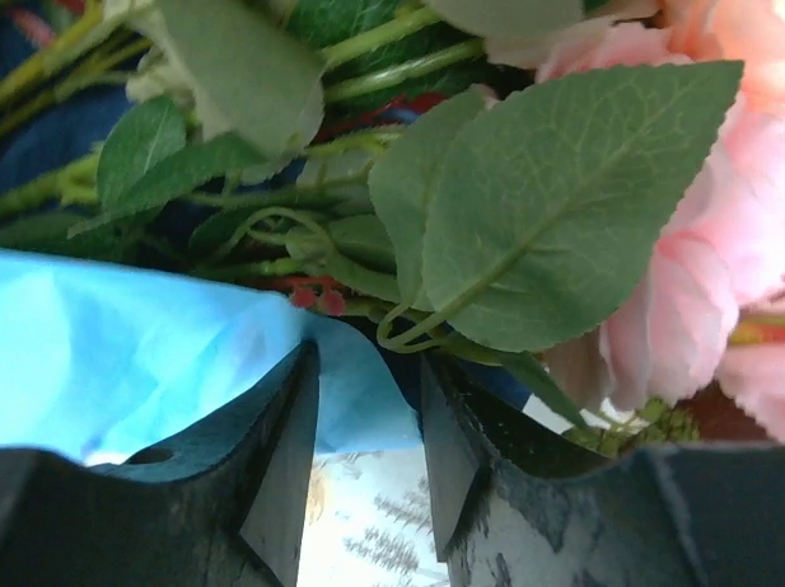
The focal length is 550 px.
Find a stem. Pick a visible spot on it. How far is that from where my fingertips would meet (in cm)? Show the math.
Where the fingertips would meet: at (367, 356), depth ≈ 14.9 cm
Stem: at (363, 43), depth ≈ 11.6 cm
Ahead = object depth − fingertip depth = 11.6 − 14.9 = -3.3 cm
Right of the fingertips ≈ -0.1 cm
Down from the fingertips ≈ -7.0 cm
Distance = √(ahead² + right² + down²) = √((-3.3)² + (-0.1)² + (-7.0)²) = 7.7 cm
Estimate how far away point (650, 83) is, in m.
0.082
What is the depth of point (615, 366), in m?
0.110
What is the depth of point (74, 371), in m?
0.134
